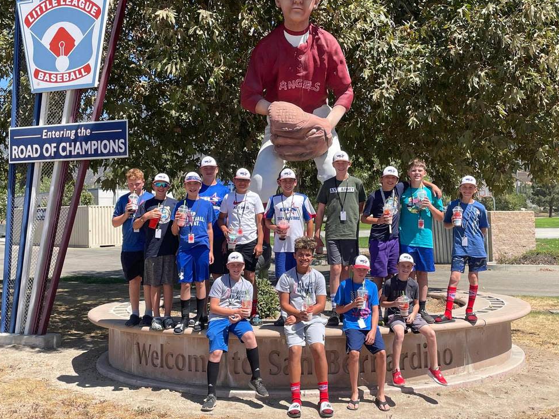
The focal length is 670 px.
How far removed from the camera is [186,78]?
401 inches

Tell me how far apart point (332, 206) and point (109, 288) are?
10927mm

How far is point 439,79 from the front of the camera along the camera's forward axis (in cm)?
1010

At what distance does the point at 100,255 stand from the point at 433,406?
2653cm

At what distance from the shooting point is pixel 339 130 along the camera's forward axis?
35.5ft

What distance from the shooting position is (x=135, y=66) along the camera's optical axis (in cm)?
1064

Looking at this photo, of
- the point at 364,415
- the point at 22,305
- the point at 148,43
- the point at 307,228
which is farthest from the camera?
the point at 148,43

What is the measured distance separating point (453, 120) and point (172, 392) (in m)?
6.86

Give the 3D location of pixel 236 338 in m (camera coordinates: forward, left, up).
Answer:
(6.52, 0.42, -1.26)

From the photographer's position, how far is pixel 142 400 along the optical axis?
20.5ft

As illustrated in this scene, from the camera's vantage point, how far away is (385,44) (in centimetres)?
928

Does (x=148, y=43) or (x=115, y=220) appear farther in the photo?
(x=148, y=43)

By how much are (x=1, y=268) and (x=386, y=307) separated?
66.2 ft

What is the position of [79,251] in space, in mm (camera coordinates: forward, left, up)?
(33722, 10091, -2110)

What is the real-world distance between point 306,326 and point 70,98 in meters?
4.64

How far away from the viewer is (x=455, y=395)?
20.8ft

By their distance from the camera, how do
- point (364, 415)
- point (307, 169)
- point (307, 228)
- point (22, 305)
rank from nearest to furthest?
point (364, 415)
point (307, 228)
point (22, 305)
point (307, 169)

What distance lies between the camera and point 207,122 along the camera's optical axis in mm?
11313

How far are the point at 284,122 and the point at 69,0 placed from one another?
3.51 m

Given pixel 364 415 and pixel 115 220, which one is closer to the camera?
pixel 364 415

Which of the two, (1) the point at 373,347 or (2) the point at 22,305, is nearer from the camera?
(1) the point at 373,347

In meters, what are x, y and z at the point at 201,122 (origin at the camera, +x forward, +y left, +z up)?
(11.46, 1.34, 1.51)

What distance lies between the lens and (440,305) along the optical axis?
1032 cm
